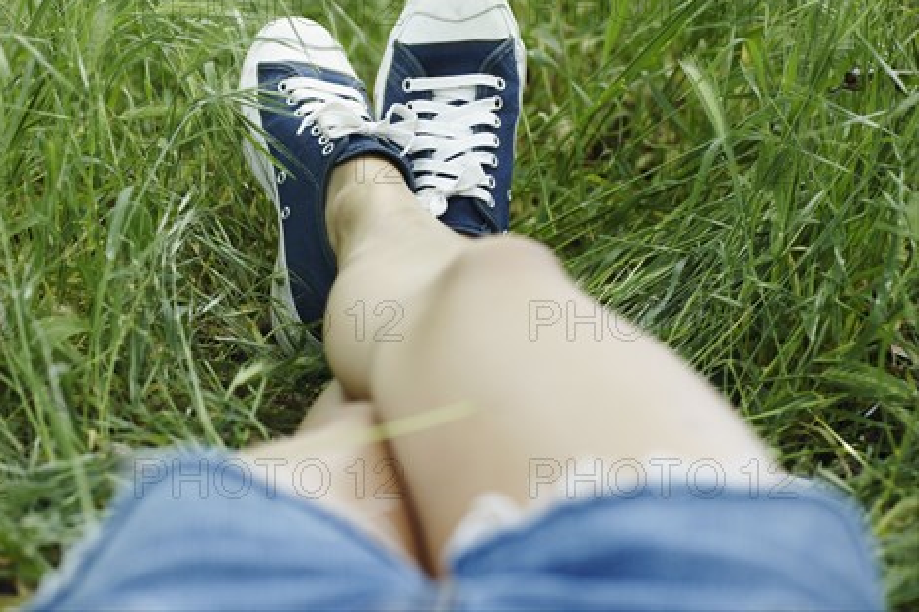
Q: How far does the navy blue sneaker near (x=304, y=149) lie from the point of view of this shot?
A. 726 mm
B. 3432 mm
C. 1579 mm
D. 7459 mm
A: C
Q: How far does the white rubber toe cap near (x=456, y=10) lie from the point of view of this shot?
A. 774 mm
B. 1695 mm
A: B
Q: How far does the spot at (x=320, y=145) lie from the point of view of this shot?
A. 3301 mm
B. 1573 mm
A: B
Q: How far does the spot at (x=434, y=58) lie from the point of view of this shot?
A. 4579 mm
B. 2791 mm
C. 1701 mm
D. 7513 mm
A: C
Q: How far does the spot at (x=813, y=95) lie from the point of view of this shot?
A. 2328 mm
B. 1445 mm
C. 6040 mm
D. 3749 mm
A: B
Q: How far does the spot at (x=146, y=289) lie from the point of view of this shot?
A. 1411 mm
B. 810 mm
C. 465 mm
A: A
